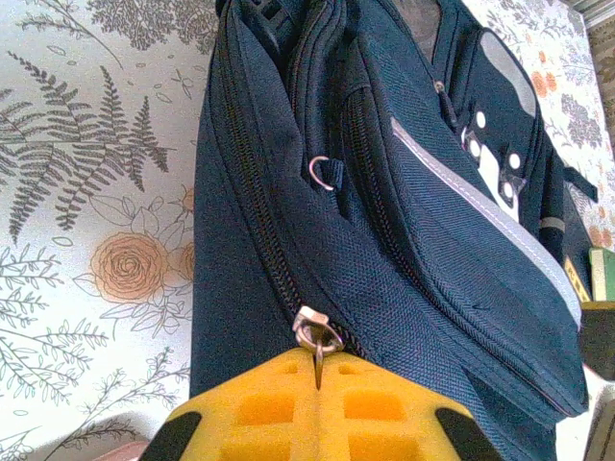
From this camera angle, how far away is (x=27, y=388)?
181 millimetres

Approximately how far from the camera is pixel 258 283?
111 mm

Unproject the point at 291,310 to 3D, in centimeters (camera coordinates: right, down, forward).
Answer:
(-0.5, 2.1, 10.0)

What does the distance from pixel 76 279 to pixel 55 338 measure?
0.101 feet

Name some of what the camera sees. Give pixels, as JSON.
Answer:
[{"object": "small metal ring", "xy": [327, 173]}]

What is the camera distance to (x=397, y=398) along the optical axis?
69mm

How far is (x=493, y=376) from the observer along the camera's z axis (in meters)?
0.156

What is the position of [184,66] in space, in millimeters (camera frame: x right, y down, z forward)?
(-85, -111, 250)

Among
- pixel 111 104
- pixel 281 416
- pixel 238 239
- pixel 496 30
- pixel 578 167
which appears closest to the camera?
pixel 281 416

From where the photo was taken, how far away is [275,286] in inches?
4.13

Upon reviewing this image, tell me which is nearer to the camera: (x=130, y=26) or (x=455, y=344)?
(x=455, y=344)

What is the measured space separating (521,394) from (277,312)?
13.2 cm

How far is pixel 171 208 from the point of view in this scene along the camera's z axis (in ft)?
0.757

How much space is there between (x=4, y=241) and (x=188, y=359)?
0.114 m

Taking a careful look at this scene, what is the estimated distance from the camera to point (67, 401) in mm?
188

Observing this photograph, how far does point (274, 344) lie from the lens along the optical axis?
0.347ft

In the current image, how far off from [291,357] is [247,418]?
0.016 m

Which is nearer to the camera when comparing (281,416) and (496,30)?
(281,416)
